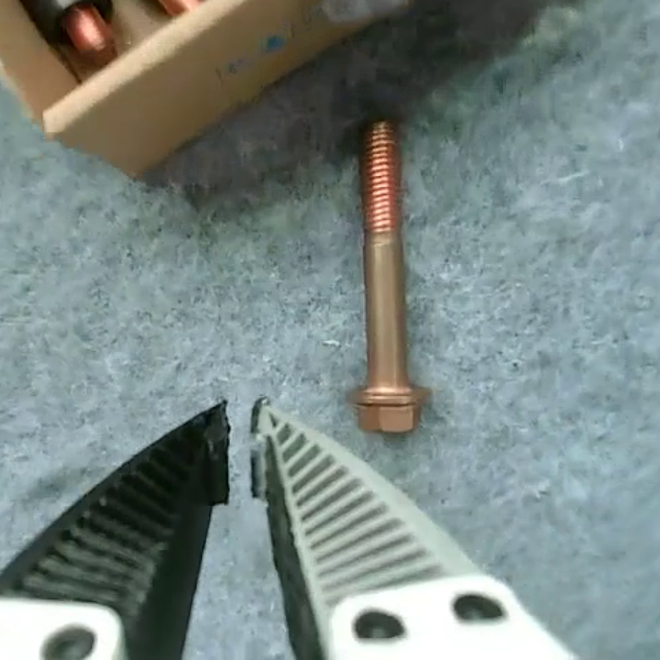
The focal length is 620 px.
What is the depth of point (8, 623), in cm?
7.3
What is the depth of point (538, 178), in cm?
15.2
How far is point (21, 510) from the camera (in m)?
0.175
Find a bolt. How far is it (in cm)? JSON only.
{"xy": [381, 274], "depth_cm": 15.2}
